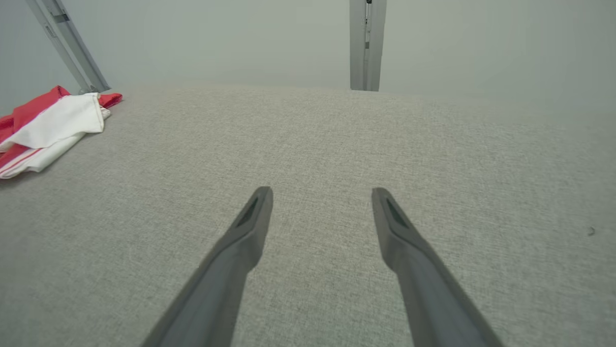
**what depth is the point at (181, 206) at
Use cm. Roughly is fine. Digits only.**
21

**what depth is the point at (396, 73) at
Use cm. Roughly is fine. Digits only.**
60

**Estimate the distance from the camera to the point at (494, 217). Use cm. Roughly is fine. Digits only.**
17

**depth check: the point at (213, 114) vs the point at (478, 152), which is farther**
point at (213, 114)

**What's the depth of the point at (278, 175) in this frame in cm? Roughly is fine. Digits only.**
22

**Is the point at (343, 166) less than 50 cm from the camera? (Y/N)**
Y

